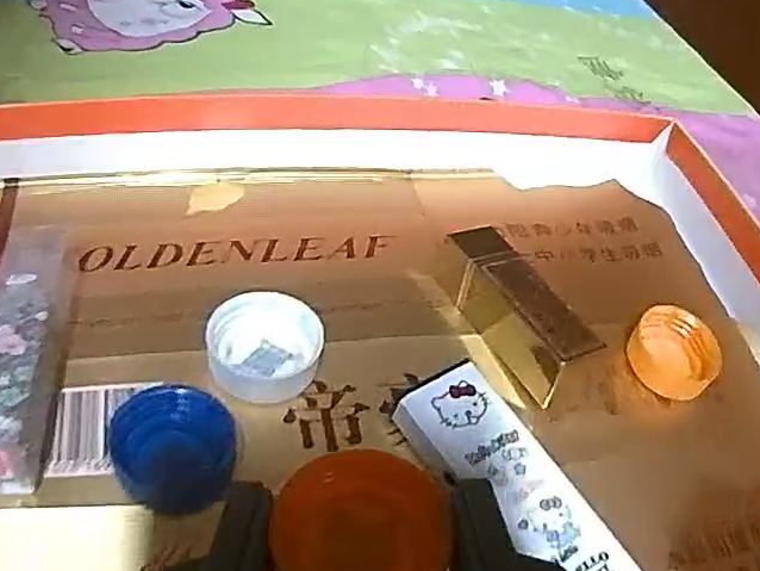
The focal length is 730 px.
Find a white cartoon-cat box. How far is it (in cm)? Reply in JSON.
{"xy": [523, 494], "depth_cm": 16.8}
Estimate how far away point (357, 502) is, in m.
0.12
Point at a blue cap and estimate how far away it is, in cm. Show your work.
Position in the image: (174, 442)
Opposite edges: (172, 384), (172, 516)
Size in pixels = 516 - 384 = 132 px
Real size ≈ 3.1 cm
Distance from the camera = focal length · real size / size in pixels = 730 · 3.1 / 132 = 17.1 cm
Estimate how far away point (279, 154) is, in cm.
25.5
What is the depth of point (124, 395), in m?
0.18
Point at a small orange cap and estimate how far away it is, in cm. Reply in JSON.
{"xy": [674, 351], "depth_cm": 21.1}
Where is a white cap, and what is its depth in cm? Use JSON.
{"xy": [263, 345], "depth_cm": 18.5}
